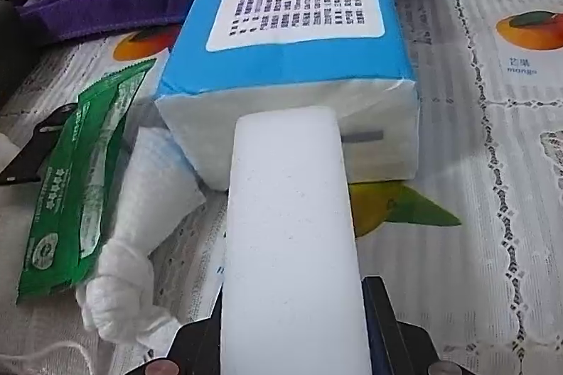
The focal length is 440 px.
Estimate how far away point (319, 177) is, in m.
0.111
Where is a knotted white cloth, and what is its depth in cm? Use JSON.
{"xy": [146, 234], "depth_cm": 15.1}
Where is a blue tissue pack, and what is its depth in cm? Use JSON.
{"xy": [295, 21], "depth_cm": 15.2}
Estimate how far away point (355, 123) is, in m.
0.148
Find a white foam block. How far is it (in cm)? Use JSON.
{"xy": [288, 234], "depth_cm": 10.1}
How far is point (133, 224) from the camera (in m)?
0.148
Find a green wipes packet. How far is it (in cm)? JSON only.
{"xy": [74, 177], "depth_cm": 16.6}
